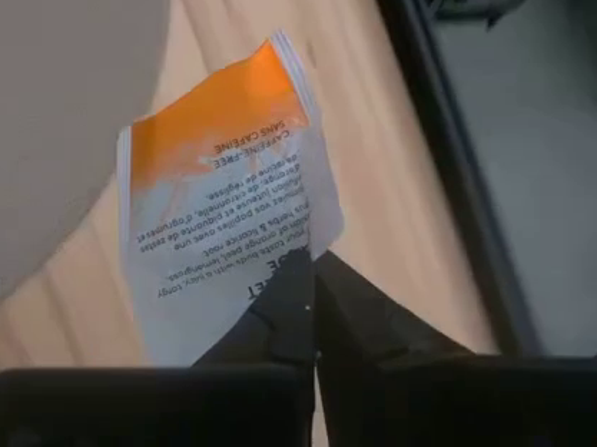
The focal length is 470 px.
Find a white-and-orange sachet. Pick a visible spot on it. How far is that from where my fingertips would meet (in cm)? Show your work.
Where the fingertips would meet: at (312, 271), depth ≈ 10.9 cm
White-and-orange sachet: at (228, 218), depth ≈ 11.5 cm
Ahead = object depth - fingertip depth = 11.5 - 10.9 = 0.6 cm
Right of the fingertips ≈ -2.0 cm
Down from the fingertips ≈ -1.2 cm
Total distance = sqrt(ahead^2 + right^2 + down^2) = sqrt(0.6^2 + (-2.0)^2 + (-1.2)^2) = 2.4 cm
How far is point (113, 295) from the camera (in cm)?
18.8
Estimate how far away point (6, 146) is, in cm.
17.6
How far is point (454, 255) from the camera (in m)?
0.289
